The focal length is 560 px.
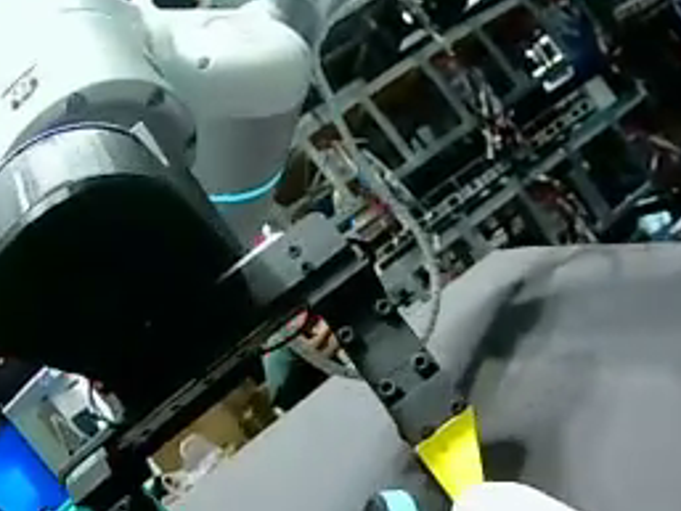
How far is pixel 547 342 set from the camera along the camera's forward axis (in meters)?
0.453

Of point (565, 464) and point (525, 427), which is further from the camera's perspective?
point (525, 427)

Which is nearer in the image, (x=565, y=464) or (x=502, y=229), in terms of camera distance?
(x=565, y=464)

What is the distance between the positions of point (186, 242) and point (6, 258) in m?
0.053

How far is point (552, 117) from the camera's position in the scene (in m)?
2.477

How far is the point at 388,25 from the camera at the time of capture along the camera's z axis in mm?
2573

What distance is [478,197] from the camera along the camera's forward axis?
2.406 metres

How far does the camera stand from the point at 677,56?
392.3 cm

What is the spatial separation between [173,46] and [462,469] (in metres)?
0.268

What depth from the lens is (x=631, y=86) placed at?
8.005 feet

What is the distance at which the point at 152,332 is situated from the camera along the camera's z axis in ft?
0.568

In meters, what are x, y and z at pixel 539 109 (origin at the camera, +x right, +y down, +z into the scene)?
(0.912, -0.717, 2.485)

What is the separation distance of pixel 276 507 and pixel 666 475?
0.427m

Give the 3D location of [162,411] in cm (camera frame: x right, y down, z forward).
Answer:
(-6.1, 5.1, 17.9)

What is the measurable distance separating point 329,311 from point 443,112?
2394 millimetres

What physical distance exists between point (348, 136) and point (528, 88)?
2.944 feet

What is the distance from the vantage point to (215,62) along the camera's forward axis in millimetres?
300

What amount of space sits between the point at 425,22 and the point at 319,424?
210.1 cm

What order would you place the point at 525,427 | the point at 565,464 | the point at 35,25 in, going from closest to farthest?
the point at 35,25 < the point at 565,464 < the point at 525,427

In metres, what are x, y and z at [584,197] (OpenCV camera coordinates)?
(1.123, -0.304, 2.449)

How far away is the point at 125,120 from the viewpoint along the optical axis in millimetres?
209

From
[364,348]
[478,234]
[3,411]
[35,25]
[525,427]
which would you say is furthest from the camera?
[3,411]

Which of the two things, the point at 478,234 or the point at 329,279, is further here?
the point at 478,234
